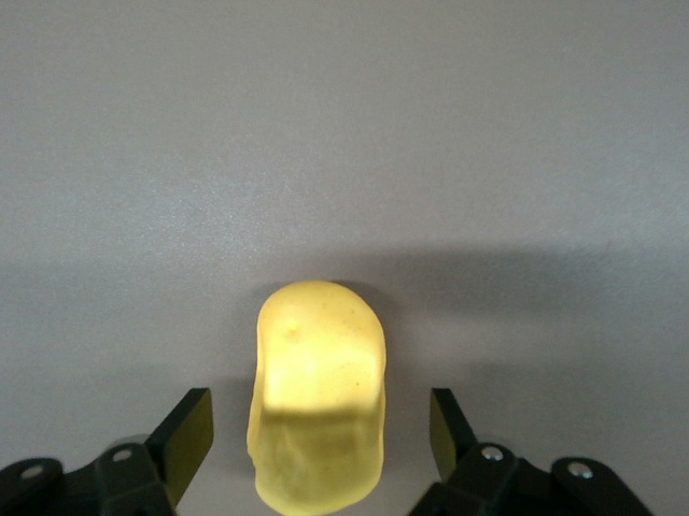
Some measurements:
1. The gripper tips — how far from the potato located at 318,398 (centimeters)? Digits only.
2.0
